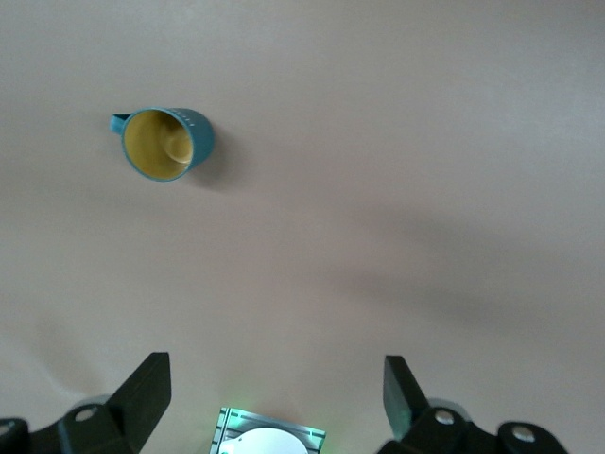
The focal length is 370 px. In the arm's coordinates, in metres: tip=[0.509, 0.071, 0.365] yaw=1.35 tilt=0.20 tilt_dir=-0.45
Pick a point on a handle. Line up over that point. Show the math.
Handle: pixel (118, 118)
Where the gripper would land: (306, 189)
Error right in the picture ≈ -0.214 m
Error up in the picture ≈ 0.101 m
Picture right, in the arm's axes = (cos(yaw), sin(yaw)) = (cos(1.35), sin(1.35)) = (0.219, 0.976)
Picture up, in the arm's axes = (-sin(yaw), cos(yaw)) = (-0.976, 0.219)
Move = error right × picture right + error up × picture up = -0.214 × (0.219, 0.976) + 0.101 × (-0.976, 0.219) = (-0.145, -0.187) m
Target = tip + move = (0.509, 0.071) + (-0.145, -0.187) = (0.364, -0.116) m
Distance to move = √((-0.145)² + (-0.187)²) = 0.237 m
Lined up before moving (within 0.02 m)? 0.237 ≥ 0.02, so no
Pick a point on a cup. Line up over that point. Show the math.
Cup: pixel (166, 142)
Where the gripper would land: (306, 189)
Error right in the picture ≈ -0.190 m
Error up in the picture ≈ 0.067 m
Picture right, in the arm's axes = (cos(yaw), sin(yaw)) = (cos(1.35), sin(1.35)) = (0.219, 0.976)
Picture up, in the arm's axes = (-sin(yaw), cos(yaw)) = (-0.976, 0.219)
Move = error right × picture right + error up × picture up = -0.190 × (0.219, 0.976) + 0.067 × (-0.976, 0.219) = (-0.107, -0.171) m
Target = tip + move = (0.509, 0.071) + (-0.107, -0.171) = (0.402, -0.100) m
Distance to move = √((-0.107)² + (-0.171)²) = 0.202 m
Lined up before moving (within 0.02 m)? 0.202 ≥ 0.02, so no
